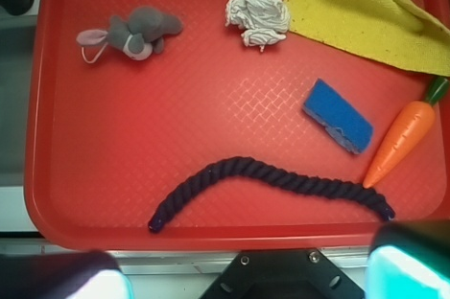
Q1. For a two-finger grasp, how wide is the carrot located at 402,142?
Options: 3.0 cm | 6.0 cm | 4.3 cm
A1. 3.0 cm

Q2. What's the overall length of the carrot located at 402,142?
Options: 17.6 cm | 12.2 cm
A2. 12.2 cm

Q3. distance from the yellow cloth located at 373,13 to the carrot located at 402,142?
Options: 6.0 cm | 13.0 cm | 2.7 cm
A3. 13.0 cm

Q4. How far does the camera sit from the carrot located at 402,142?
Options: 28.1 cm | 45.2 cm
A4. 28.1 cm

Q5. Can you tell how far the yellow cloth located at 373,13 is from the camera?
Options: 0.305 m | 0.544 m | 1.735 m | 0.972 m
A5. 0.305 m

